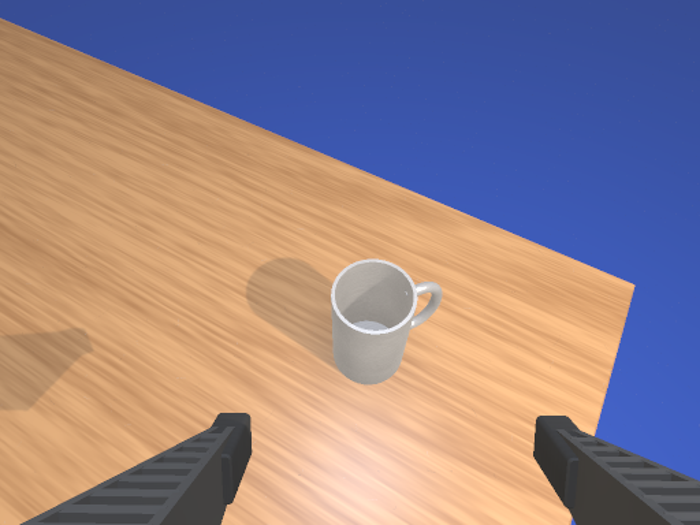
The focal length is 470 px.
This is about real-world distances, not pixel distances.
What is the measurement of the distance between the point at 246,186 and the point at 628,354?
141.0cm

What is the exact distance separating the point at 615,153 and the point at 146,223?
204.2cm

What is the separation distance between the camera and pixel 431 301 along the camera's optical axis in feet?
1.44

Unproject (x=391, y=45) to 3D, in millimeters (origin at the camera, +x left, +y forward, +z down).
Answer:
(-216, 2434, -1122)

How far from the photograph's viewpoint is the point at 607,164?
6.468 ft

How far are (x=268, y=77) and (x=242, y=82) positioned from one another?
128 millimetres

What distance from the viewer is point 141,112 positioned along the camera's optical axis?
0.68m

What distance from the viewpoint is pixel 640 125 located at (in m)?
2.12

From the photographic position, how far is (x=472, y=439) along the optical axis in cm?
42.9

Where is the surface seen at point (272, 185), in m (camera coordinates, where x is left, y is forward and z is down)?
(0.099, 0.601, -0.099)

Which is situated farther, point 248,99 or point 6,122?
point 248,99

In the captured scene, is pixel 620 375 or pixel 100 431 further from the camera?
pixel 620 375

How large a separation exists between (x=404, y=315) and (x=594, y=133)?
80.36 inches

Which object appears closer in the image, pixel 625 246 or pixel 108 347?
pixel 108 347

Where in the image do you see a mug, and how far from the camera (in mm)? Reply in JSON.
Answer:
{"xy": [375, 308], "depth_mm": 466}

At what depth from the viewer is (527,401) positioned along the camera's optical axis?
1.476 ft

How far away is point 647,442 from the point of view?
4.416 ft

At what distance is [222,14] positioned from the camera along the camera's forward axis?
2577mm
